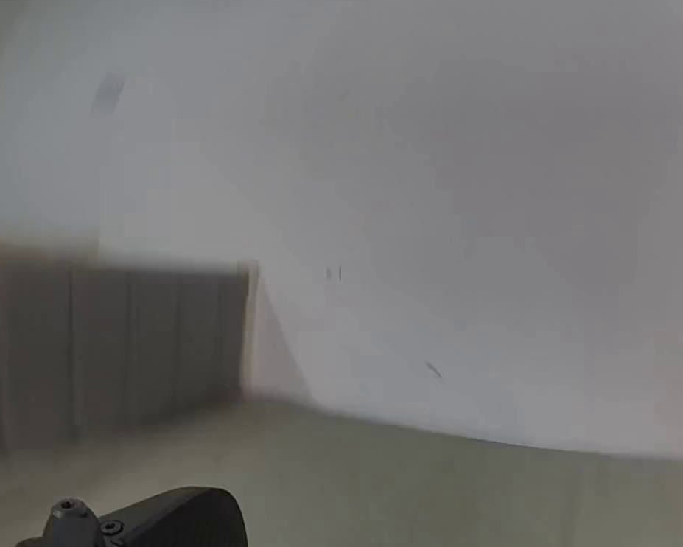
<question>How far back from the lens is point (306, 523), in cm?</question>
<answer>65.8 centimetres.</answer>
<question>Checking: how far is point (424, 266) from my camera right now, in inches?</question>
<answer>45.6 inches.</answer>
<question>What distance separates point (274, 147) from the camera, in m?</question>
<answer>1.389 metres.</answer>
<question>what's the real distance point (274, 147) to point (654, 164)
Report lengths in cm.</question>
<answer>119.4 centimetres.</answer>
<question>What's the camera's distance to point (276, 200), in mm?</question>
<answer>1367 millimetres.</answer>
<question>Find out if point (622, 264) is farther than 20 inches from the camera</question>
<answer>Yes.</answer>
